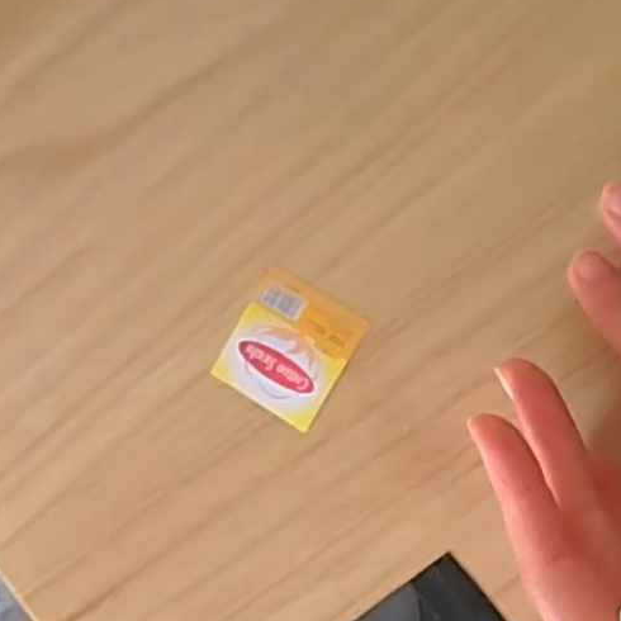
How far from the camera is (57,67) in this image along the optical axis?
0.321 meters

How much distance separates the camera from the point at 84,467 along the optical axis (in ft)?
1.060

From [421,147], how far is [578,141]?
0.166 ft

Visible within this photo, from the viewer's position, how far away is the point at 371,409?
29.4cm

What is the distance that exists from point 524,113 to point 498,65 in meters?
0.018

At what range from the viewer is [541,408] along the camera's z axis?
0.814 ft

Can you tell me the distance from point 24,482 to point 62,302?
6.5 centimetres

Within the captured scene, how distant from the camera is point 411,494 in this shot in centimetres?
29.1

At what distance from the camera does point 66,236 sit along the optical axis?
322 mm

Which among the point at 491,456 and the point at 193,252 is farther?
the point at 193,252

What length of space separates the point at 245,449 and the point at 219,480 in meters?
0.015

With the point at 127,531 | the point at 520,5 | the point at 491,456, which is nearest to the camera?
the point at 491,456

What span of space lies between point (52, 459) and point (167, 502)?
4.5 centimetres

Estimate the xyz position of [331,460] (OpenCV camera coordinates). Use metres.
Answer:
(0.007, 0.050, 0.298)

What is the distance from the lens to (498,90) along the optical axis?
0.287 meters

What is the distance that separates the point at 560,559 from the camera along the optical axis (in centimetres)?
22.1

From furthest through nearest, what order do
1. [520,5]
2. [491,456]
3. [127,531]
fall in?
1. [127,531]
2. [520,5]
3. [491,456]

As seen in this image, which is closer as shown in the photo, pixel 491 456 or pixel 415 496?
pixel 491 456

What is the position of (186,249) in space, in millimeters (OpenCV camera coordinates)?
(-41, -21, 312)

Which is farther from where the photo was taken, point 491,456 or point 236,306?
point 236,306

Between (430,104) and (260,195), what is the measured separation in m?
0.064

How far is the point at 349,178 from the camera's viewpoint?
0.298 metres

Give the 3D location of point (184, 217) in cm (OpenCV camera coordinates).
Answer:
(-4.2, -3.1, 31.1)
